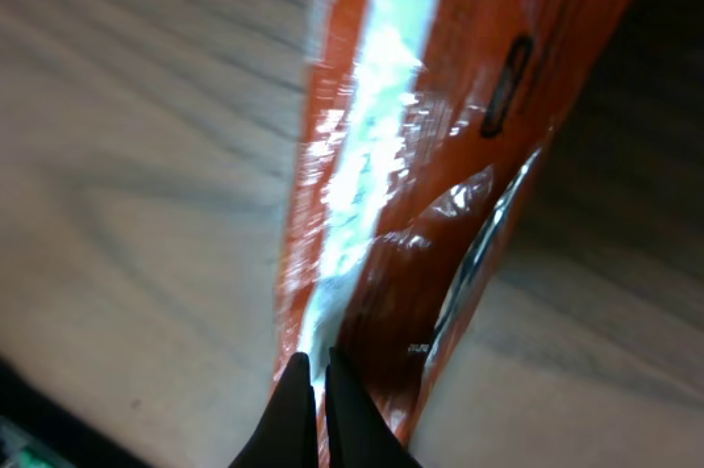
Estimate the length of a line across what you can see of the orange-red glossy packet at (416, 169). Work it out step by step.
True size ~ 4.7 cm
Edges: (304, 113), (513, 218)
Apparent size = sqrt((513 - 304)**2 + (218 - 113)**2) = 234 px
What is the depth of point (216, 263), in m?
0.126
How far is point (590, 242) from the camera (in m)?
0.081
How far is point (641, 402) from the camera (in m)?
0.093
